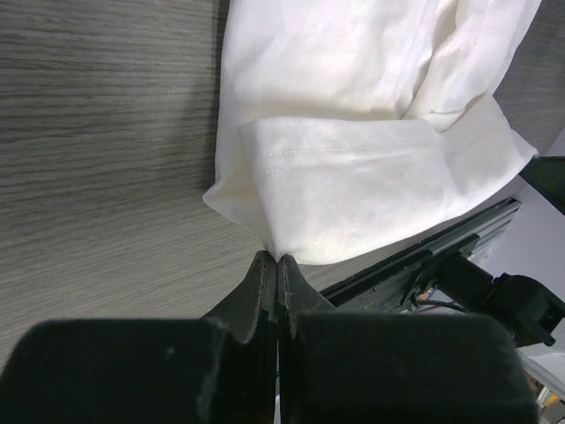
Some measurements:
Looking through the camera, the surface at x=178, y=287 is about 7.4 inches away.
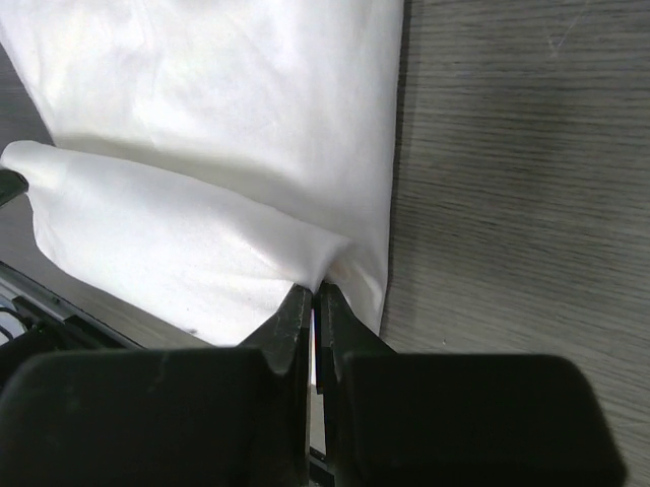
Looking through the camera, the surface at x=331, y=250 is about 5.6 inches away.
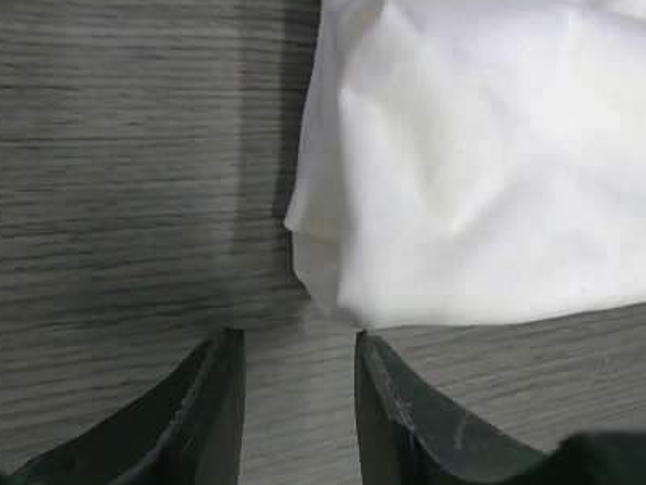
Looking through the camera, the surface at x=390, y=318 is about 5.6 inches away.
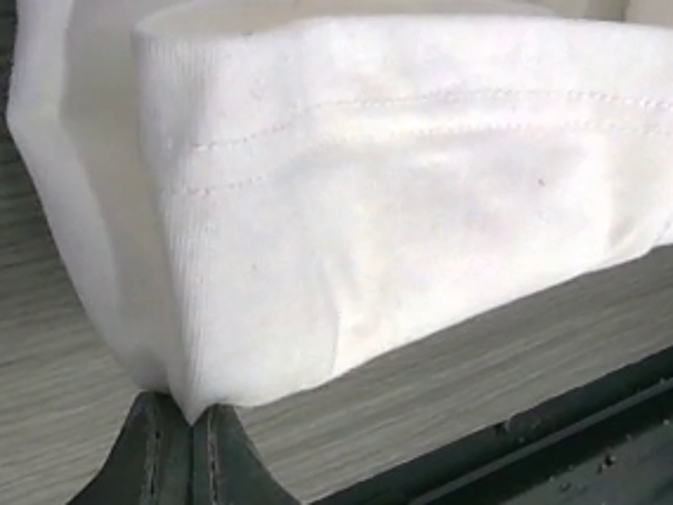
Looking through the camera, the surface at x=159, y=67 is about 5.1 inches away.
